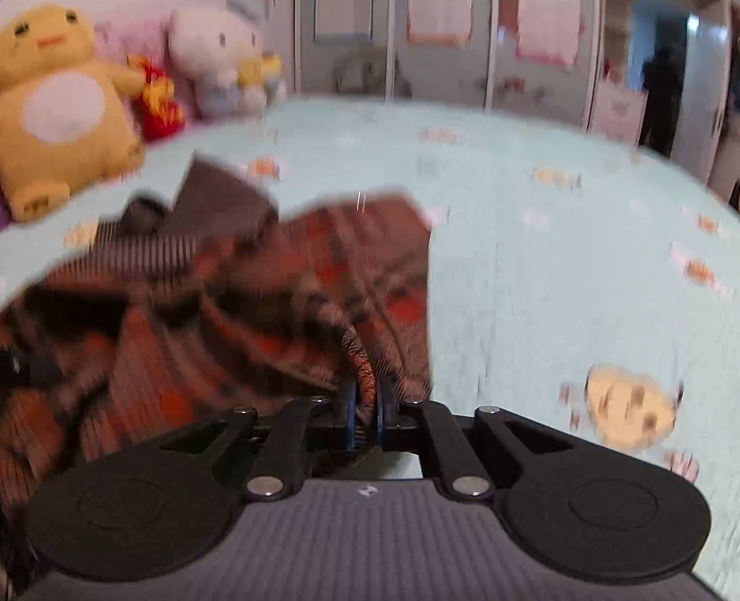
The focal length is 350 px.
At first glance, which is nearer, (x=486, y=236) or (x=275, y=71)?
(x=486, y=236)

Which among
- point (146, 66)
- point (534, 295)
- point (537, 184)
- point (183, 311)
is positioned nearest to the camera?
point (183, 311)

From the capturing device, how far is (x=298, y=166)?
1.989ft

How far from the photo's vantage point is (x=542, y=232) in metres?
0.420

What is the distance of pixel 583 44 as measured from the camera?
56.95 inches

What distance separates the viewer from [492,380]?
0.233 m

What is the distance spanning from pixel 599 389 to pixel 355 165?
536 millimetres

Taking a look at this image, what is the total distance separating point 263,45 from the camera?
1.173 metres

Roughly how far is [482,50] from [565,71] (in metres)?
0.555

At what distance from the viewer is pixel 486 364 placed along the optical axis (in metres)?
0.245

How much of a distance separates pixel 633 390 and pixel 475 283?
0.585 ft

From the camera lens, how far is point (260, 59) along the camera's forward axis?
3.640 ft

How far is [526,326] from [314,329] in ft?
0.648

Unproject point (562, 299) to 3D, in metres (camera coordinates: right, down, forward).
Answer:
(0.188, -0.001, 0.307)

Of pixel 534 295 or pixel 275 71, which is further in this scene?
pixel 275 71

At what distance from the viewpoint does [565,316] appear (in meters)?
0.287

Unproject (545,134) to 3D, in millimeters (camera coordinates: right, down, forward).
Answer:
(590, -561, 982)

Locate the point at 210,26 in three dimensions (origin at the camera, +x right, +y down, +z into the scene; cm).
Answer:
(-59.8, -102.9, 90.4)

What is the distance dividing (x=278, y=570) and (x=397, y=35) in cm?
252.8

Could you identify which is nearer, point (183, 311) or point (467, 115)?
point (183, 311)

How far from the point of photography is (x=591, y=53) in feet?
4.790

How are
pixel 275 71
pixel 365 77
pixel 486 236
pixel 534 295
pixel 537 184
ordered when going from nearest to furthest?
pixel 534 295 < pixel 486 236 < pixel 537 184 < pixel 275 71 < pixel 365 77

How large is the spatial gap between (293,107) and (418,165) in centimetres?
89.8
